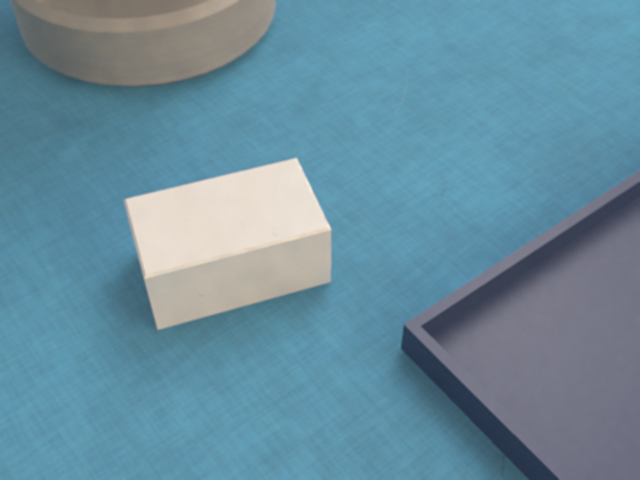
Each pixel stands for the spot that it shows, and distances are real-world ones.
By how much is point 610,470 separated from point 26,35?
29.5 centimetres

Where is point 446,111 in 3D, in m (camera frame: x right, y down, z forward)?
(0.054, -0.055, 0.344)

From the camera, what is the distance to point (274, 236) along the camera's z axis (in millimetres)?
259

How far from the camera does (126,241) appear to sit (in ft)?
0.972

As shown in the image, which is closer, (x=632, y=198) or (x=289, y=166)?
(x=289, y=166)

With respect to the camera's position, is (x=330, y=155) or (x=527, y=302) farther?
(x=330, y=155)

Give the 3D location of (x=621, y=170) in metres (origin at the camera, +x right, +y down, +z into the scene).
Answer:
(0.120, -0.028, 0.320)

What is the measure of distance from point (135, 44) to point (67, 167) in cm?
5.9

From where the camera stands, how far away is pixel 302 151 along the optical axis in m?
0.328

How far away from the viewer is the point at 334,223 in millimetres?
302

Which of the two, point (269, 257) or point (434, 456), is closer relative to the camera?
point (434, 456)

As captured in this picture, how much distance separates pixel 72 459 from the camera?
239mm

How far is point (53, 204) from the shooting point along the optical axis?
30.9 centimetres

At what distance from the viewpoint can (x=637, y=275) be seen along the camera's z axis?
28.1 centimetres

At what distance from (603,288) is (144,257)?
155 mm

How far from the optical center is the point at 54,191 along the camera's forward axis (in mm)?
313

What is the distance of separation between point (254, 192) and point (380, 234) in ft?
0.175
